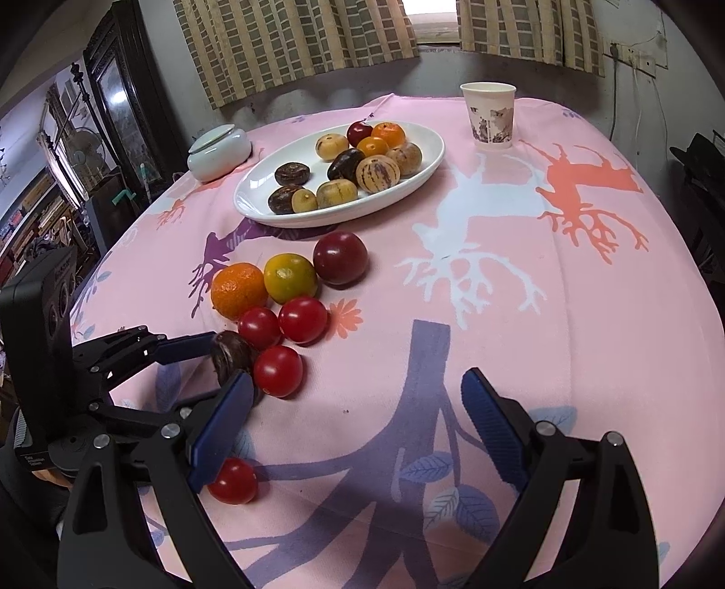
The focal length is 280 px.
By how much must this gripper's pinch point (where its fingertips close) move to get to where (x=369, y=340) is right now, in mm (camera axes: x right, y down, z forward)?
(6, -8, 44)

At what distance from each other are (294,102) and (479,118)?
3.242 ft

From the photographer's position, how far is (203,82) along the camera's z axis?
2.685 ft

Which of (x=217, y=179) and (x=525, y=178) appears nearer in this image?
(x=525, y=178)

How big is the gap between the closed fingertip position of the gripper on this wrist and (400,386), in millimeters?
34

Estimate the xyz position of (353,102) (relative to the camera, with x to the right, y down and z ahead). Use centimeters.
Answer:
(-2.1, -74.8, 88.9)

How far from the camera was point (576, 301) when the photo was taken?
0.14 m

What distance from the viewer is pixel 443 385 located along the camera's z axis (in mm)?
142

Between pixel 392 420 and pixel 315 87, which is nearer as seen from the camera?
pixel 392 420

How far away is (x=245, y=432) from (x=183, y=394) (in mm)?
71

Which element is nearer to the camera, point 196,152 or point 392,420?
point 392,420

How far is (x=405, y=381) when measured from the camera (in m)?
0.15

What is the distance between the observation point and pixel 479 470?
108 millimetres

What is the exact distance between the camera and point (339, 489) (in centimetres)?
12.0

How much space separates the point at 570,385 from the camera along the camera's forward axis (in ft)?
0.38

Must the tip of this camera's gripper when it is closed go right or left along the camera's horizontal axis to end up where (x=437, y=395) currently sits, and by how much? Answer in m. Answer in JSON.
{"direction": "right", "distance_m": 0.041}

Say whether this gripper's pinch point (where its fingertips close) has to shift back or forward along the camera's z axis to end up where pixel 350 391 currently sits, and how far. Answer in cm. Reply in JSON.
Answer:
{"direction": "forward", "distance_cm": 2.6}

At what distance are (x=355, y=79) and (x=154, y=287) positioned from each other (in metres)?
0.99

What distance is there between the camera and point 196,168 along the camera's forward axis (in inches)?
17.28

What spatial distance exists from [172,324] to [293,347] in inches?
5.90

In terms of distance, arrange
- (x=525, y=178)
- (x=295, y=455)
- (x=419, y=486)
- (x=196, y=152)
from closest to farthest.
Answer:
(x=419, y=486)
(x=295, y=455)
(x=525, y=178)
(x=196, y=152)

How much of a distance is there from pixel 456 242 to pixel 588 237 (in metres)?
0.12

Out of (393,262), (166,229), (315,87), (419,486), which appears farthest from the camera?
(315,87)

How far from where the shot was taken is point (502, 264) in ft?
0.59

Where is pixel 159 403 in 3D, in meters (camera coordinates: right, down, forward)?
(-0.167, 0.090, 0.176)

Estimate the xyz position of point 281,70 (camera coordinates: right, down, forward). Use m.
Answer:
(-0.306, -0.891, 0.799)

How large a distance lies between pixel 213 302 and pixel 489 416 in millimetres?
195
